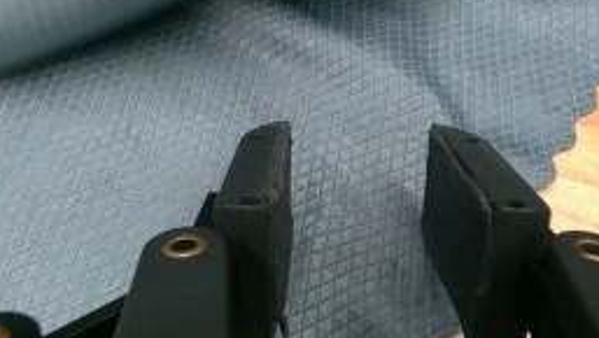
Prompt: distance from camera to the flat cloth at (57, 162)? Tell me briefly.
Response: Close to 0.116 metres.

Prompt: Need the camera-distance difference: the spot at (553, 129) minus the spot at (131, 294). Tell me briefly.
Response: by 0.061 metres

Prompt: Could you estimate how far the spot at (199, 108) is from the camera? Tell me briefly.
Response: Around 0.111 metres.

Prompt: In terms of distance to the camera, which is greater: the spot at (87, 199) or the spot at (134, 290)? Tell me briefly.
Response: Looks like the spot at (87, 199).

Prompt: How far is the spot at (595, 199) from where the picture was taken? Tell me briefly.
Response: Maybe 0.112 metres.

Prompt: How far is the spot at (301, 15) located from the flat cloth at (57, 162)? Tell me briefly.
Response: Somewhere around 0.068 metres.

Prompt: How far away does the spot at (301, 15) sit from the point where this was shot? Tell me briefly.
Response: About 0.128 metres from the camera.

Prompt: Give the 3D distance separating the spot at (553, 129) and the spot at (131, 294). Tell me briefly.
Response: approx 0.105 metres

